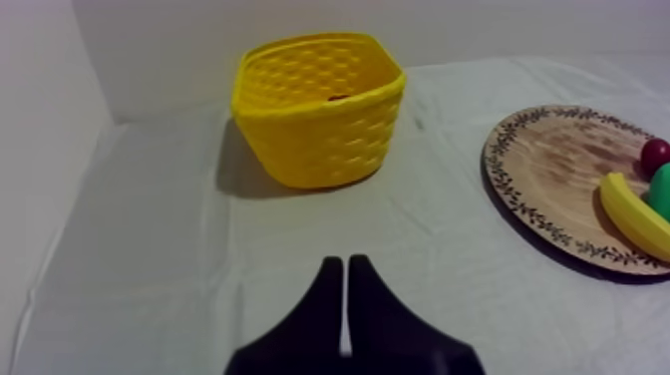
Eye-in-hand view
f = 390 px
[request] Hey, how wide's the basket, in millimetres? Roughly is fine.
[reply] 176 millimetres.
